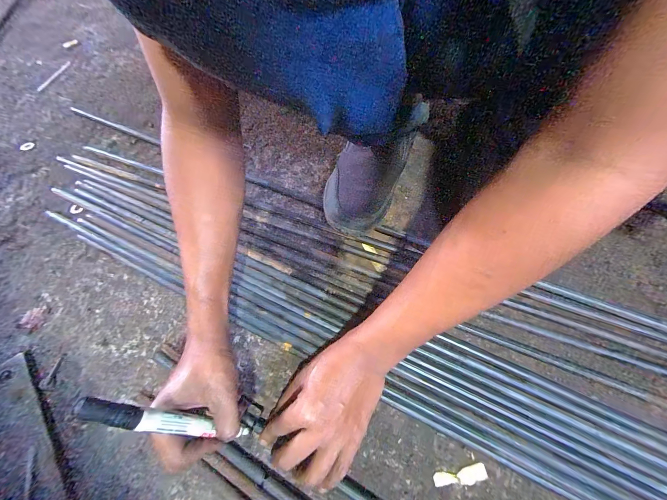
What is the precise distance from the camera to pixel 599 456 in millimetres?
275

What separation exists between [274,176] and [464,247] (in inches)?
13.94

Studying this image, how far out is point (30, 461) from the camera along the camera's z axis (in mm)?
292

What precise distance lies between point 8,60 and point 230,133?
2.691 ft

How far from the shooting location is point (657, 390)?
0.314 metres

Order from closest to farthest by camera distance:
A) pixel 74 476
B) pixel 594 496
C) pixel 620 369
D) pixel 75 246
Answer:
pixel 594 496 < pixel 74 476 < pixel 620 369 < pixel 75 246

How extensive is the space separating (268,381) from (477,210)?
11.39 inches

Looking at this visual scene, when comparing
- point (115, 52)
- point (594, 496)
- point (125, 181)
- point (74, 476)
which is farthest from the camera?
point (115, 52)

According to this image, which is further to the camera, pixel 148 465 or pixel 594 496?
pixel 148 465

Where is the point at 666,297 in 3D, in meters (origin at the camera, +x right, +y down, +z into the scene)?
(0.414, 0.059, 0.354)

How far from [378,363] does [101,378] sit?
0.332 meters

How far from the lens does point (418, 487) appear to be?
28.7 centimetres

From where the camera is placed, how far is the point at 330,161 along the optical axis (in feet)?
1.604

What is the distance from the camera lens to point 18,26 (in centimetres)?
75.5

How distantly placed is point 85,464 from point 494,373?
1.484 ft

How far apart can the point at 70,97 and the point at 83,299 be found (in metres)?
0.507

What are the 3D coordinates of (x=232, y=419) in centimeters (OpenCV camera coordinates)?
(-9.1, 15.3, 25.7)

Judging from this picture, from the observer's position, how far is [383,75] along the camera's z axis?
1.145 ft

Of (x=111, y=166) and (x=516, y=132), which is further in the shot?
(x=111, y=166)

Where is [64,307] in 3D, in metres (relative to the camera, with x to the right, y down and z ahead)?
(-0.366, 0.079, 0.388)

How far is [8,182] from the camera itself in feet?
1.648

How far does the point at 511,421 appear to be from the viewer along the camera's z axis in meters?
0.292

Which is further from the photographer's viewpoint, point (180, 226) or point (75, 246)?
point (75, 246)
